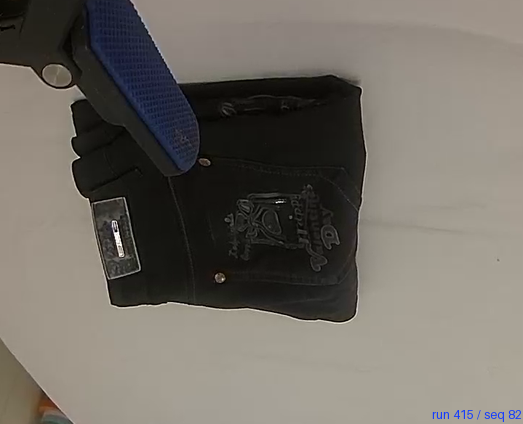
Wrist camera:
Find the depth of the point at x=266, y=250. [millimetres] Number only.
419
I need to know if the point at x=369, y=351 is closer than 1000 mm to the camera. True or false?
true
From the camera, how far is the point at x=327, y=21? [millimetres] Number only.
318
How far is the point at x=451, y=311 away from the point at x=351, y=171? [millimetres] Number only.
238
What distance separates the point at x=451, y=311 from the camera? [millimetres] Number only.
476
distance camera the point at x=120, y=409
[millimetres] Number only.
829
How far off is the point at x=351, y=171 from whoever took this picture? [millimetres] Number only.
357
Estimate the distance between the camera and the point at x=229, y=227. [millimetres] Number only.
416
